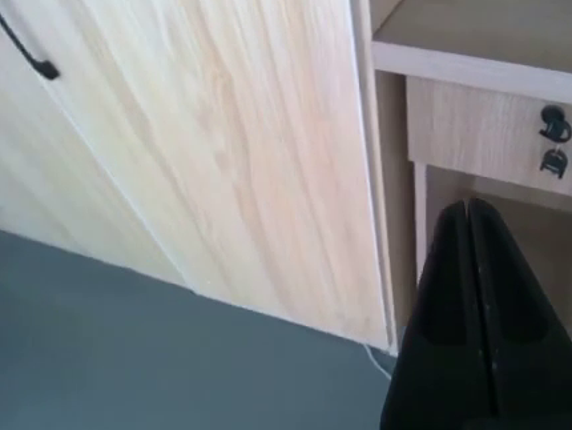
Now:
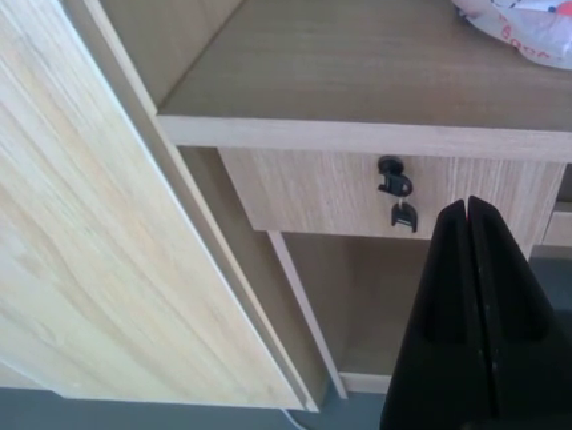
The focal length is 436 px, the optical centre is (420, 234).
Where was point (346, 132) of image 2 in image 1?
[527, 76]
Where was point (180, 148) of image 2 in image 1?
[376, 72]
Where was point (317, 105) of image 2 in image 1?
[504, 50]
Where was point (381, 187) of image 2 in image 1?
[541, 131]
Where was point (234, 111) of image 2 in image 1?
[435, 45]
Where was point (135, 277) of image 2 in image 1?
[298, 186]
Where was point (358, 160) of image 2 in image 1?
[525, 105]
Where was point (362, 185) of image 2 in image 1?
[520, 130]
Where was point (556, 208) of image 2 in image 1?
out of view
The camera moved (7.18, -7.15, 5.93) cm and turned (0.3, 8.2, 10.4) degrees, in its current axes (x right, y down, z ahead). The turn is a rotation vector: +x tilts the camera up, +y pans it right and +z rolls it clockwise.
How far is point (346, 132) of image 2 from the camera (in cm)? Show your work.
In image 1: (527, 76)
Lens distortion: small
Without the rotation = (527, 76) rotated by (-0.3, -8.2, -10.4) degrees = (434, 71)
Shift in x = 434 - 346 = 88 px
Pixels from centre = 434 - 420 = 14 px
Depth = (focal length * move right - pixels from centre * move ahead) / shift = (436 * 7.18 - 14 * 5.93) / 88 = (3130.48 - 83.02) / 88 = 3047.46 / 88 = 34.6 cm
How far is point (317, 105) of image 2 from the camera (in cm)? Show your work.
In image 1: (504, 50)
Lens distortion: small
Without the rotation = (504, 50) rotated by (-0.3, -8.2, -10.4) degrees = (407, 48)
Shift in x = 407 - 317 = 90 px
Pixels from centre = 407 - 420 = -13 px
Depth = (focal length * move right - pixels from centre * move ahead) / shift = (436 * 7.18 - (-13) * 5.93) / 90 = (3130.48 - (-77.09)) / 90 = 3207.57 / 90 = 35.6 cm
